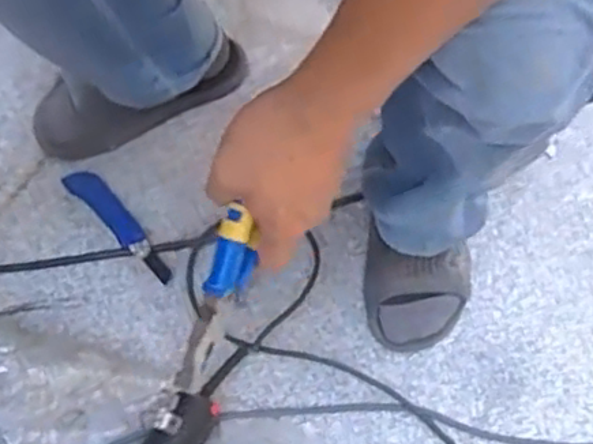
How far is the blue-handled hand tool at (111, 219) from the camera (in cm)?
95.9
